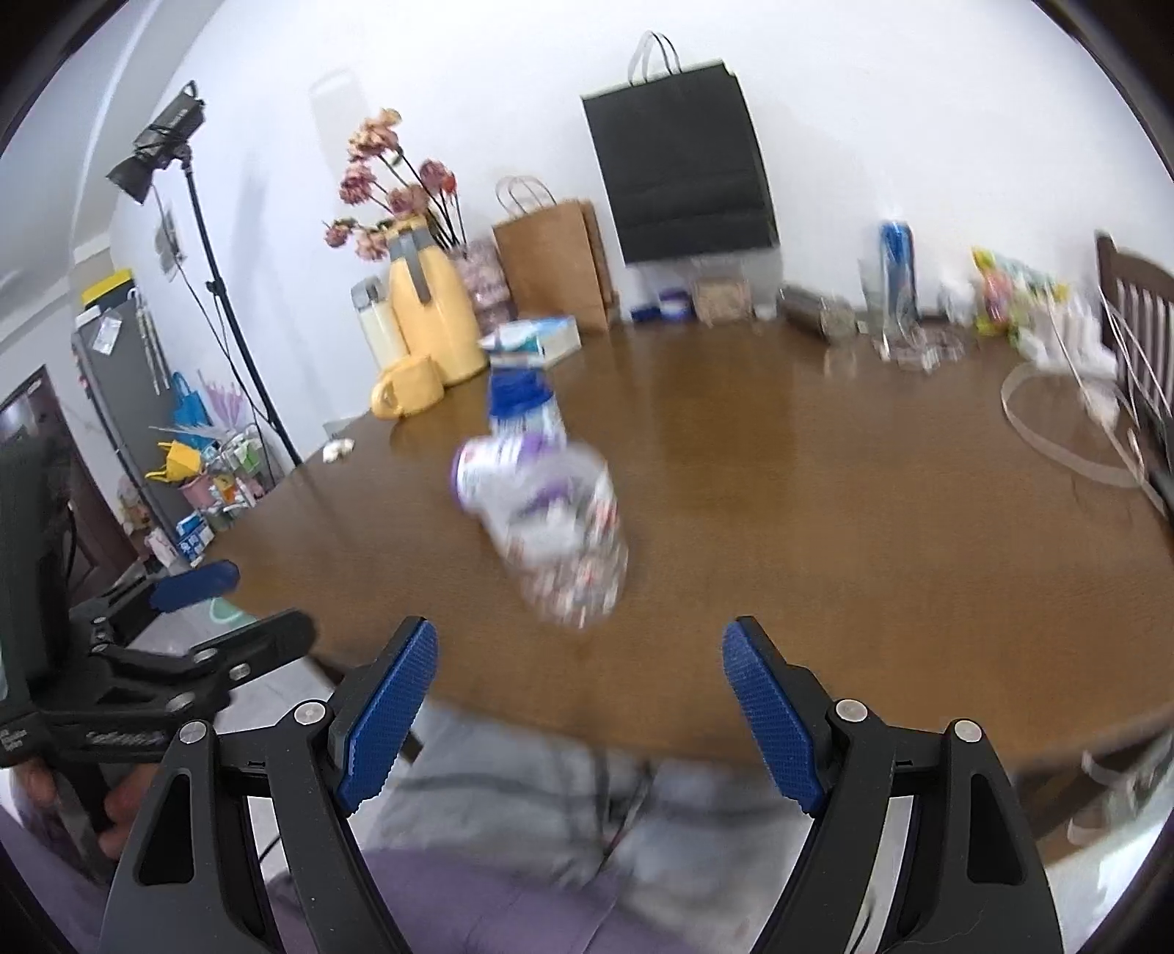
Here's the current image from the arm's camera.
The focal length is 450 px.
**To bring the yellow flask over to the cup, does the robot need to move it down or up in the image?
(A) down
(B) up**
A

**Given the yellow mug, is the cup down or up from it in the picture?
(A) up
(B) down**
B

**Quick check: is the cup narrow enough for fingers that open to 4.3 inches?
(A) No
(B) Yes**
B

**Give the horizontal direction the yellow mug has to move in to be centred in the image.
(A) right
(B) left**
A

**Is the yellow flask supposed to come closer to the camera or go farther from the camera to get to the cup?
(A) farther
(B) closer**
B

